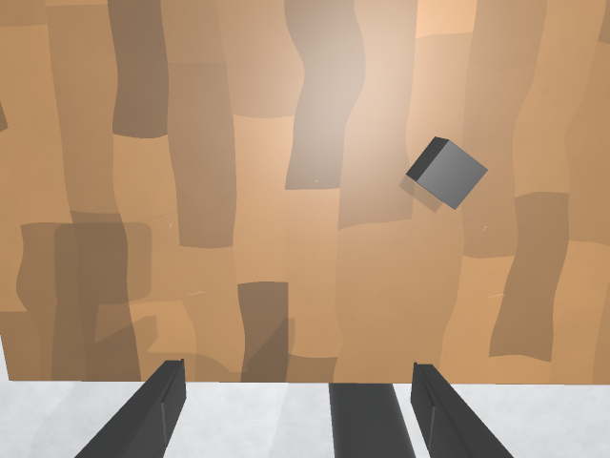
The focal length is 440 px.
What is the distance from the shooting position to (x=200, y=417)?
46.07 inches

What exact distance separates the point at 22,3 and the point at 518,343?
0.422 metres

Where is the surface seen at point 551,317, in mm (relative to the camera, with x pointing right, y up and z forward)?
(189, -68, 339)

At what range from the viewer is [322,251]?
325 millimetres

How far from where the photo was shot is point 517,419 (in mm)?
1173

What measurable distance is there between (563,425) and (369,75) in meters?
1.262

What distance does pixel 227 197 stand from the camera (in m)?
0.314

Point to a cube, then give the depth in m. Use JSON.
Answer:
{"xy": [446, 172], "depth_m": 0.278}

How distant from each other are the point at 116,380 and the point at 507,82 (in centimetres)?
36.4

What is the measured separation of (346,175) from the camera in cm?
31.0

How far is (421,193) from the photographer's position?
314 millimetres

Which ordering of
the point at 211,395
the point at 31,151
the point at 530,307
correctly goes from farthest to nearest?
1. the point at 211,395
2. the point at 530,307
3. the point at 31,151

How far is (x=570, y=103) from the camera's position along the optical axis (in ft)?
0.976

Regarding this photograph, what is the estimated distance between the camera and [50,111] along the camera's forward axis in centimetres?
29.8

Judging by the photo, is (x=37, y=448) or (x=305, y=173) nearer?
(x=305, y=173)

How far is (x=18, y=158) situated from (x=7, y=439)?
48.45 inches

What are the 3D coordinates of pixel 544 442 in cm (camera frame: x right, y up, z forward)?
(64.7, -57.5, 119.2)

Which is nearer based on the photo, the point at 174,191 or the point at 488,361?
the point at 174,191
